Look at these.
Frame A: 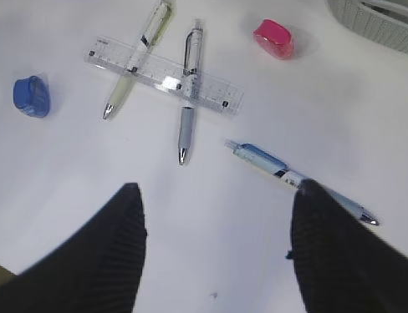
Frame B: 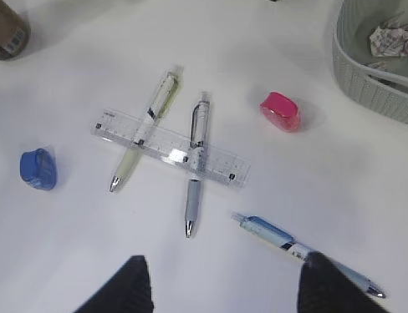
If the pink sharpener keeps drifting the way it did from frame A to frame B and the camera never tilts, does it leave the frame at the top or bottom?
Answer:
bottom
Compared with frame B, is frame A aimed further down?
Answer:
yes
